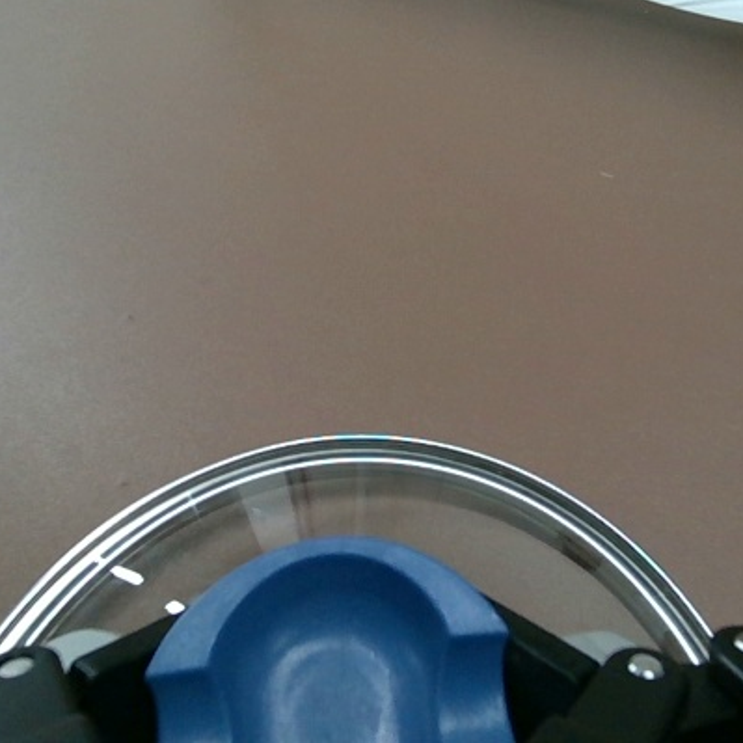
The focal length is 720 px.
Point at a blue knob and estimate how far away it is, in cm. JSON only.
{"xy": [326, 641], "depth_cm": 12.3}
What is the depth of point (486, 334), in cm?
25.1
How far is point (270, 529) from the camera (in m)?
0.194
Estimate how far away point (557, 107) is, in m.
0.373
